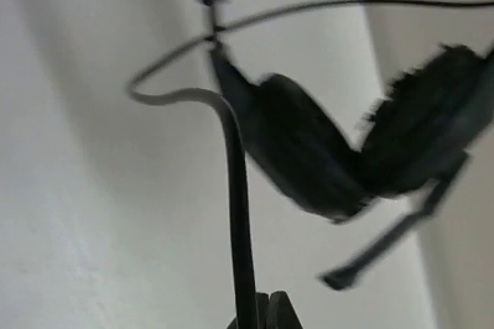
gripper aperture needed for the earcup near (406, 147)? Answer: approximately 41 mm
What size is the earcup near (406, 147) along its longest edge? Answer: approximately 70 mm
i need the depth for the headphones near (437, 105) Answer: approximately 239 mm
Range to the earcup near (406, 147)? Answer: approximately 251 mm
